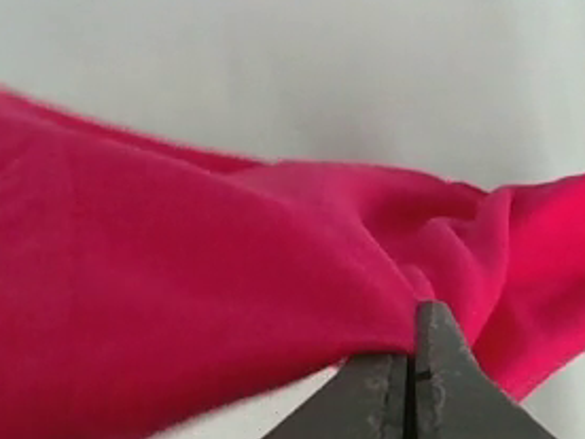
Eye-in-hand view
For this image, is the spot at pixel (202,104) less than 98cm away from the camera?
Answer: Yep
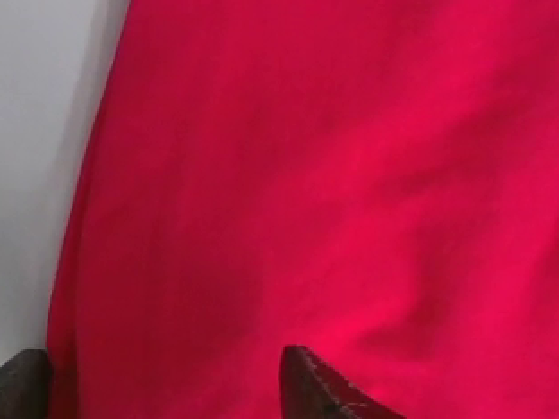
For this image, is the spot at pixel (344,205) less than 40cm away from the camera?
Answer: Yep
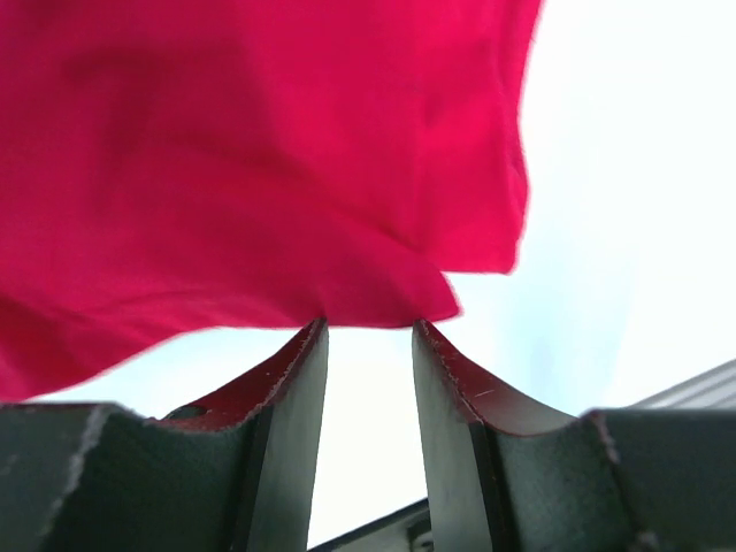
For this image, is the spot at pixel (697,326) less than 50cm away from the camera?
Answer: Yep
